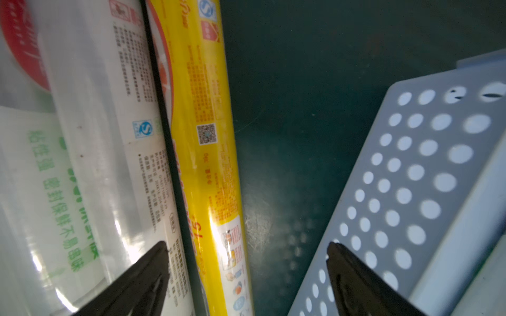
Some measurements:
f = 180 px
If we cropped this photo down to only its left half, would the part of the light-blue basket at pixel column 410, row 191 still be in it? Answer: No.
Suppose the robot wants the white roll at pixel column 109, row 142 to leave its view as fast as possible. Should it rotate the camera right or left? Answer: Right.
